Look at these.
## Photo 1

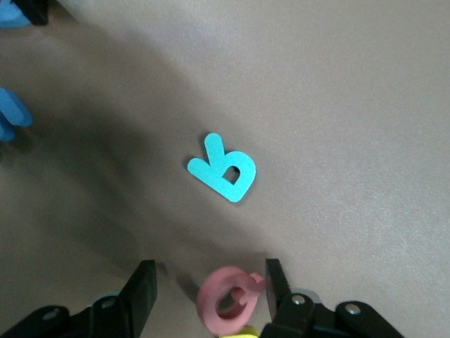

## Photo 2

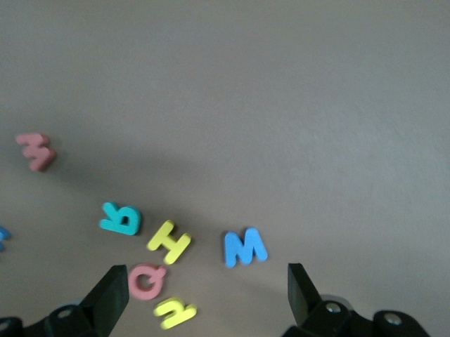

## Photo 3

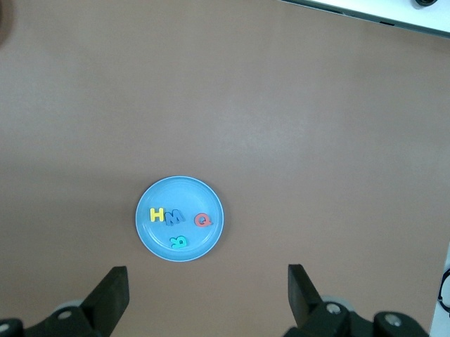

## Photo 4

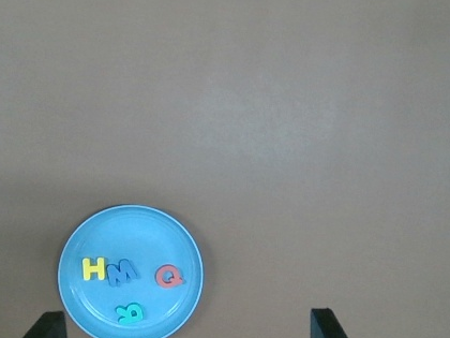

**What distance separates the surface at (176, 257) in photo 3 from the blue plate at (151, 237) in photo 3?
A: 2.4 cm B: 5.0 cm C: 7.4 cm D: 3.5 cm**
C

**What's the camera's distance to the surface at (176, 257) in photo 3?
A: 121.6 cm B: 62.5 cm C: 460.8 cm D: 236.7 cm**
B

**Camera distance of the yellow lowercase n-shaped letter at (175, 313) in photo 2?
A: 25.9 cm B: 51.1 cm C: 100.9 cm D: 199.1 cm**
A

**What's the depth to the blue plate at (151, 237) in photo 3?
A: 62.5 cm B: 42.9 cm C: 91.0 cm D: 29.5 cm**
A

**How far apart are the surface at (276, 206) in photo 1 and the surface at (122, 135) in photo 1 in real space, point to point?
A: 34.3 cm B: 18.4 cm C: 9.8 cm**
C

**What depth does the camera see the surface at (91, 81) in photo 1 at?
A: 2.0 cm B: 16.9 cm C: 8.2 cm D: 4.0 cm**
B

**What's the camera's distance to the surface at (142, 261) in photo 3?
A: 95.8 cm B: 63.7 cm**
B

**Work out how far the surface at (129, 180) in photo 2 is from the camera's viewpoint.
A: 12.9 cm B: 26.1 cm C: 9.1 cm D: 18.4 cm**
B

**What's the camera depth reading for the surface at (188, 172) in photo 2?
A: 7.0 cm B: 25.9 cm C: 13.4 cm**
B

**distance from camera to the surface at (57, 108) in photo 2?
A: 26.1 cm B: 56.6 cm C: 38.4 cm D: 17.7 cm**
A

